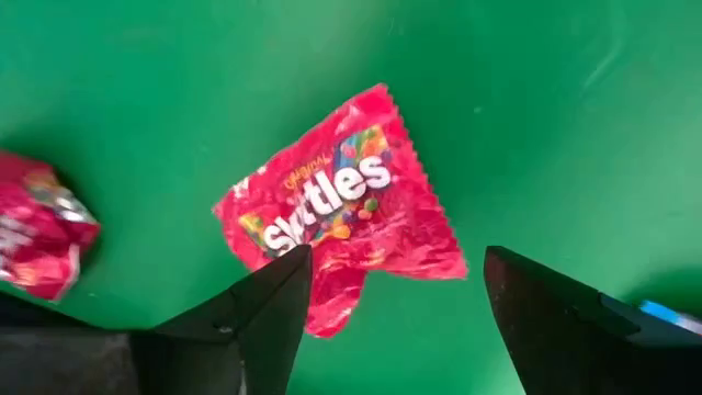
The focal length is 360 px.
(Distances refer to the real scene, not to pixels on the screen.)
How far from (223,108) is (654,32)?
5.41 inches

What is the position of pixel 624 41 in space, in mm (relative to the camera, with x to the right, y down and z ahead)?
(82, -48, 106)

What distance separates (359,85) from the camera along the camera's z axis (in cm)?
11.7

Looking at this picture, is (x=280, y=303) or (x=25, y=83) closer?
(x=280, y=303)

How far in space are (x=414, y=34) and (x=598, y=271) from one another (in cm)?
11.4

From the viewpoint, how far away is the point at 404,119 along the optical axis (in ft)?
0.396

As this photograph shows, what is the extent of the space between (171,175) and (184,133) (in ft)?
0.059

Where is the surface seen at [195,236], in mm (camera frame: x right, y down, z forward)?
(-65, 14, 145)

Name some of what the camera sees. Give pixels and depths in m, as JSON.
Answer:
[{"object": "red candy packet", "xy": [341, 214], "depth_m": 0.117}]

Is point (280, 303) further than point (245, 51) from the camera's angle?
No

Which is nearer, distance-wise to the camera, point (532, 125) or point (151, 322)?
point (532, 125)

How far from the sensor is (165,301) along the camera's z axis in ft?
0.525

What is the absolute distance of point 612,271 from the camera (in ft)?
0.450

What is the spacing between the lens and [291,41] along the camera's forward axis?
0.113 m

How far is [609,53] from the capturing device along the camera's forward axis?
10.8 cm

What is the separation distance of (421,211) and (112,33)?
0.387 ft

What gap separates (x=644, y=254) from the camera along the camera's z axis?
0.133 m

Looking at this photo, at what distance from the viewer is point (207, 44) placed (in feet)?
0.380
